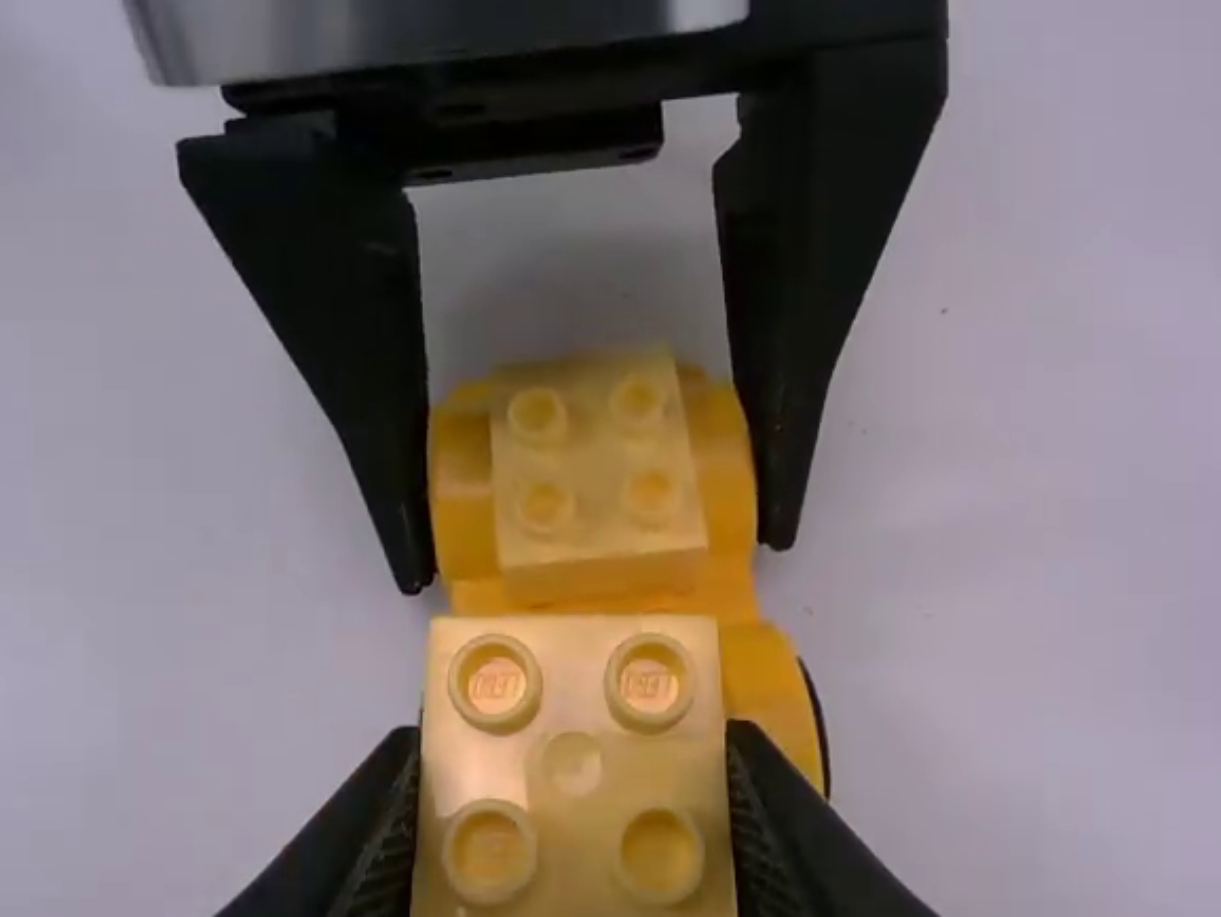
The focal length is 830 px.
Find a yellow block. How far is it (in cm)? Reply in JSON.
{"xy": [573, 827], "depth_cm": 8.2}
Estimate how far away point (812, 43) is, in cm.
10.4
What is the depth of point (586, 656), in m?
0.089
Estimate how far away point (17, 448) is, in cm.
17.5
